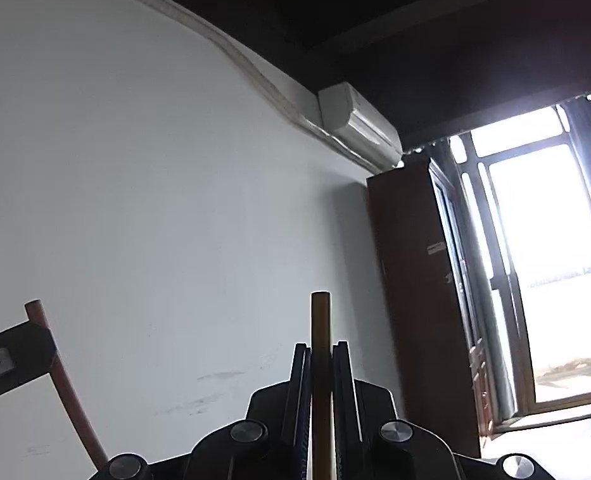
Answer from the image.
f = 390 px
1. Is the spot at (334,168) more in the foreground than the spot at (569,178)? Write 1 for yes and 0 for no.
1
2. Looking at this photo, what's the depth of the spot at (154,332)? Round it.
Around 1.0 meters.
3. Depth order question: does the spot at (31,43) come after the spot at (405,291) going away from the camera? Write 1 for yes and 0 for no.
0
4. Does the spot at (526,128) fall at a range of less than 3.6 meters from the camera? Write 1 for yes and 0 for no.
1
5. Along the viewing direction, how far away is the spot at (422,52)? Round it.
Depth: 2.4 meters.
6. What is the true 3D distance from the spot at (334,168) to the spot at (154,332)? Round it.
My estimate is 1.5 meters.
